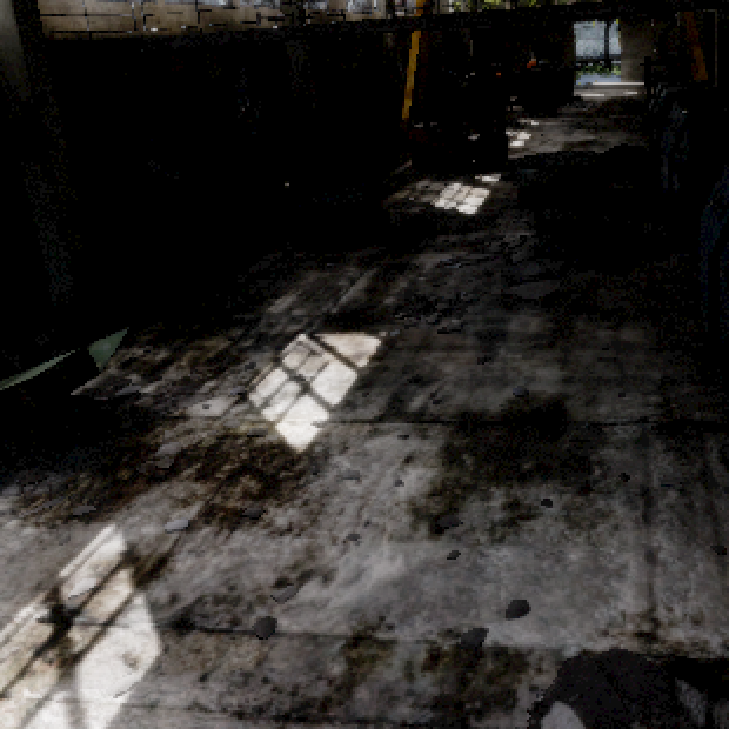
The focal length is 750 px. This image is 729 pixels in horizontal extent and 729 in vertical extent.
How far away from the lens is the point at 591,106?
104 ft

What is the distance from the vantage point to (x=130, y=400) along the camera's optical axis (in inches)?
362

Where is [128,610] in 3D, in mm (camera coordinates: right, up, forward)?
(-1560, -1629, 5987)

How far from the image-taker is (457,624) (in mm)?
5239

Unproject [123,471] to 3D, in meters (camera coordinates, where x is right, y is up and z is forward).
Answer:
(-2.15, -0.91, 7.78)

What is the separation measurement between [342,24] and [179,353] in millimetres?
6795

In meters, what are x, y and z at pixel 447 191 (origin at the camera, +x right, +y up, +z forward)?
(2.05, 4.22, 17.85)

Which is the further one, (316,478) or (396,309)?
(396,309)

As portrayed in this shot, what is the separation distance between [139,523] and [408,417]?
8.32 ft

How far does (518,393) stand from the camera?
7885 millimetres

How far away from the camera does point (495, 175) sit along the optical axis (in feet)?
62.8

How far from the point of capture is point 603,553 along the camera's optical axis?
555 cm

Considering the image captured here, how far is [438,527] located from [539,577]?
38.4 inches

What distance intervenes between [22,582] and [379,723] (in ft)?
10.5

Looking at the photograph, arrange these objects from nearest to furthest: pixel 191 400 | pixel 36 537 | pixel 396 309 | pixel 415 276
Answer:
pixel 36 537, pixel 191 400, pixel 396 309, pixel 415 276

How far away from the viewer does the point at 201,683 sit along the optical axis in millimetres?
5246

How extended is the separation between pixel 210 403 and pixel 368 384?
1.71 m

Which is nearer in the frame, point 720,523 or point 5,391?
point 720,523

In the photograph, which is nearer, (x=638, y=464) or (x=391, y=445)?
(x=638, y=464)

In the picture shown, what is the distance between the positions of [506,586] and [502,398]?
275 centimetres

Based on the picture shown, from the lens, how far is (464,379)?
8.43 m

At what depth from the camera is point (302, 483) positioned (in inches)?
279

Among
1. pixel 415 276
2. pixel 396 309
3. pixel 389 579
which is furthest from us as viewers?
pixel 415 276
